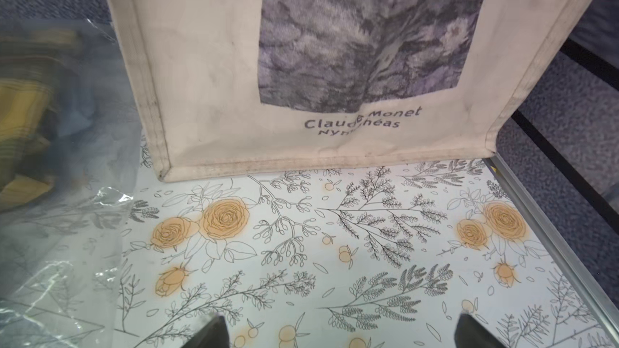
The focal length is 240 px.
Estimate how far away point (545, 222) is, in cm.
24.7
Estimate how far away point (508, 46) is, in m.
0.20
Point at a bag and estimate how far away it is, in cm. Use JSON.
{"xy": [286, 71], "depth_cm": 16.3}
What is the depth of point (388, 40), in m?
0.16
